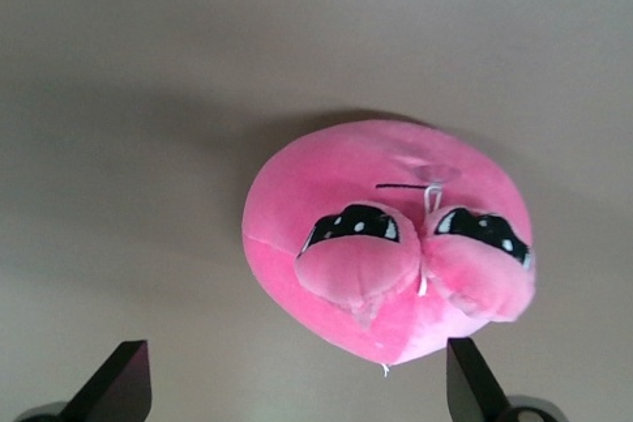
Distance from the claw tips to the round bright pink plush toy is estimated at 3.0in.
